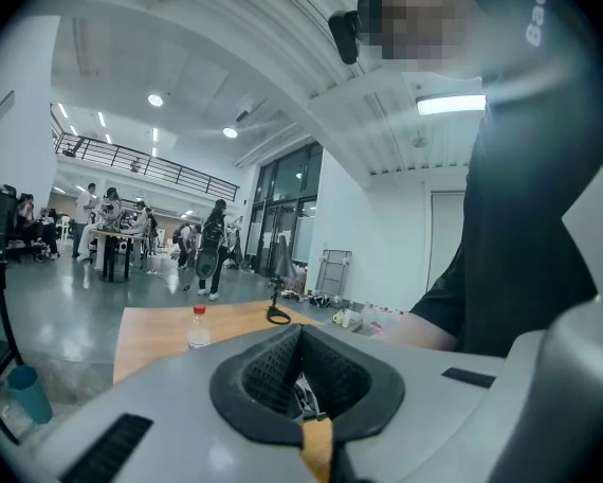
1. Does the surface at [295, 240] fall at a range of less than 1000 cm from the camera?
yep
